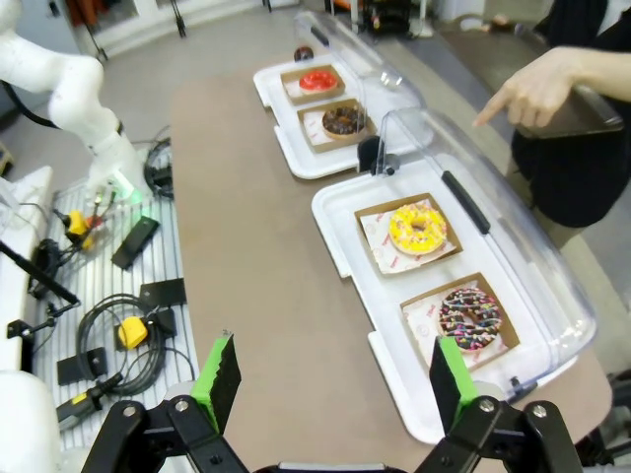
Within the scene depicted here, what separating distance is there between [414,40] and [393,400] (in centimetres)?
314.4

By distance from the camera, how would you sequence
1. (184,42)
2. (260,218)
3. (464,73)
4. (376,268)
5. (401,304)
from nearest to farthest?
(401,304)
(376,268)
(260,218)
(464,73)
(184,42)

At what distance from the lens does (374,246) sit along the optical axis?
581 millimetres

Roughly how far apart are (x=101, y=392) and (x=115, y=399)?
0.035 metres

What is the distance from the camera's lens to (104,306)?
0.701 m

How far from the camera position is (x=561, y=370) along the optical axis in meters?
0.419

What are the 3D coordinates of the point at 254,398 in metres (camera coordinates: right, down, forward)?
(-0.088, 0.219, 0.473)

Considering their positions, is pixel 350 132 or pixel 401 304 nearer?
pixel 401 304

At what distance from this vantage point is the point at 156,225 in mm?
846

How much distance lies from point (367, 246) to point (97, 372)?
0.620m

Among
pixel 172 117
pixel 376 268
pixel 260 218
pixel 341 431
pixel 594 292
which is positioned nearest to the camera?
pixel 341 431

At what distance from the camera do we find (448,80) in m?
2.337

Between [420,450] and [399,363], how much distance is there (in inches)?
5.08

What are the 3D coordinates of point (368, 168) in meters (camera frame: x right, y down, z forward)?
(0.099, -0.145, 0.669)

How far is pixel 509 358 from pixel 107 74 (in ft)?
13.178

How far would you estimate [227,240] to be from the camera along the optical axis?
62.7 cm

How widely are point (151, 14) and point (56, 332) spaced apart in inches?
152.47

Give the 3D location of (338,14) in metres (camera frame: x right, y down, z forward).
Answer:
(0.222, -2.313, 3.060)

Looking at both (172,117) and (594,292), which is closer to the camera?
(172,117)

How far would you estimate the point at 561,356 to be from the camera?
0.289 metres

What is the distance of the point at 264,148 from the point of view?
753mm

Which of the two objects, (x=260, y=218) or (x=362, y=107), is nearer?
(x=260, y=218)

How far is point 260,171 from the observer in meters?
0.715
